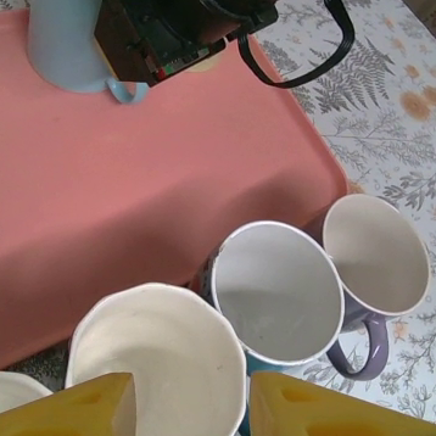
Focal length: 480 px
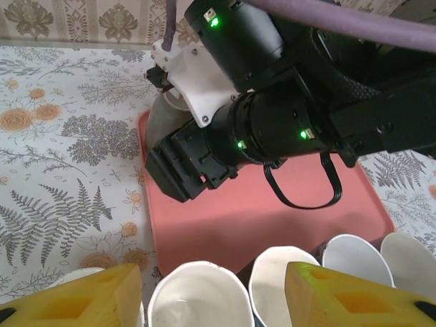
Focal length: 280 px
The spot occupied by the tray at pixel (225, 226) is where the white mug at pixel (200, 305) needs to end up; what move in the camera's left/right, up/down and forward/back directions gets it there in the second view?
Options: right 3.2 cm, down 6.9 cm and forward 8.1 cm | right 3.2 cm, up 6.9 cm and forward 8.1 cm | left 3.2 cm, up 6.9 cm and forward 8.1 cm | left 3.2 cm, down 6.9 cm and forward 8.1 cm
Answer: right 3.2 cm, up 6.9 cm and forward 8.1 cm
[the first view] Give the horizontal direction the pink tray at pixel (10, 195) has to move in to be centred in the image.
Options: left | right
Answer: right
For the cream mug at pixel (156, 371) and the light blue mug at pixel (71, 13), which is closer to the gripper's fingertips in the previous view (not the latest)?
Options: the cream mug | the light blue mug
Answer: the cream mug
